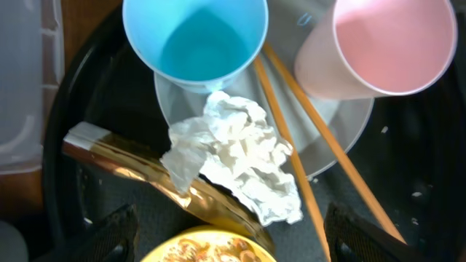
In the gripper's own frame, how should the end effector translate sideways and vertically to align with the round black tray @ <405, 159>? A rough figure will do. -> Right: 16 centimeters, then down: 5 centimeters.
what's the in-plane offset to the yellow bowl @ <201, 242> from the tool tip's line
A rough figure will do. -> Left: 3 centimeters, then down: 10 centimeters.
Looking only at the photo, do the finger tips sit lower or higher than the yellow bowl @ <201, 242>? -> Higher.
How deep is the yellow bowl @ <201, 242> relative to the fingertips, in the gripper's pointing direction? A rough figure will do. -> 6 centimeters.
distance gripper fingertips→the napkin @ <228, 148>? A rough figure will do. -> 8 centimeters.
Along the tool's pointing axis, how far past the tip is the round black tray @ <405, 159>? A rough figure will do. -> 12 centimeters.
